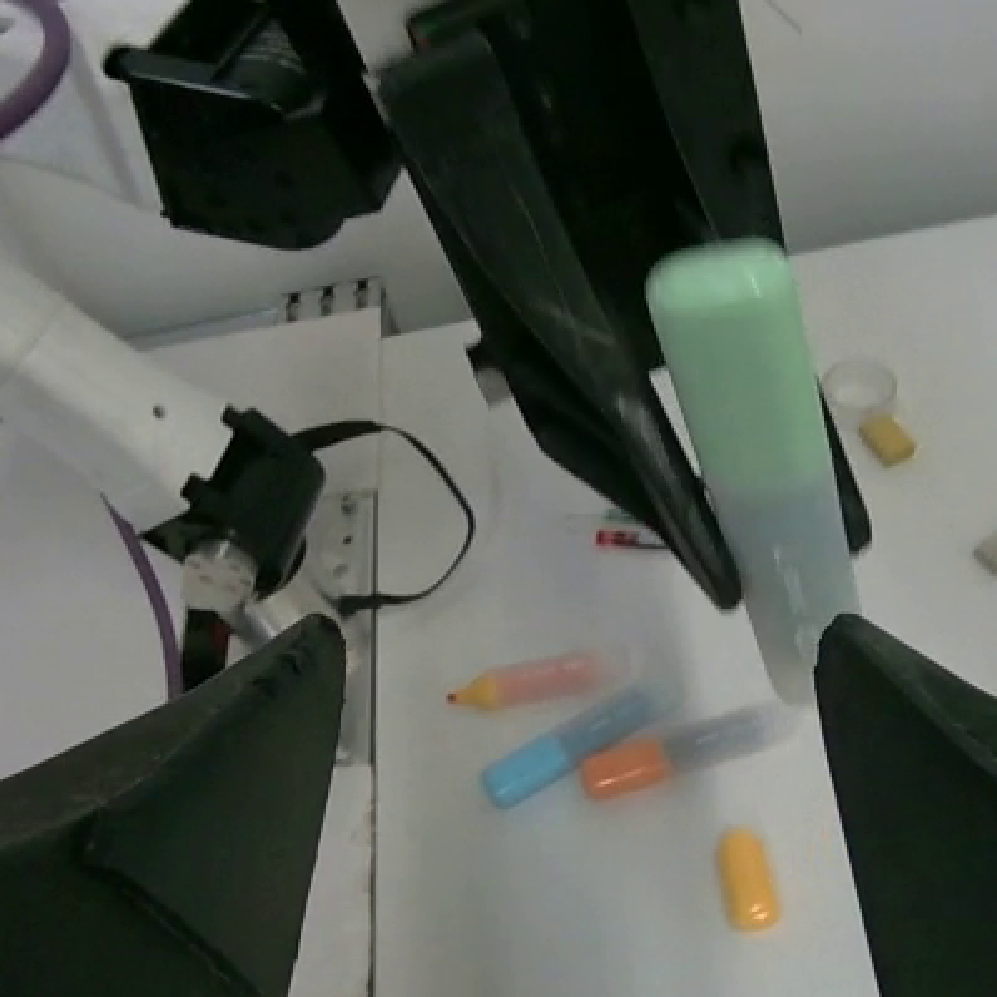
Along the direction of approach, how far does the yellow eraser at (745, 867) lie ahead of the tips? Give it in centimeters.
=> 10
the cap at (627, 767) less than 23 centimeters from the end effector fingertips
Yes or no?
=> no
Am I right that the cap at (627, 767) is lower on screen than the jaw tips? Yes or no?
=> yes
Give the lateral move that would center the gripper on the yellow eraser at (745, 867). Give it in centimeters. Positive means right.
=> 8
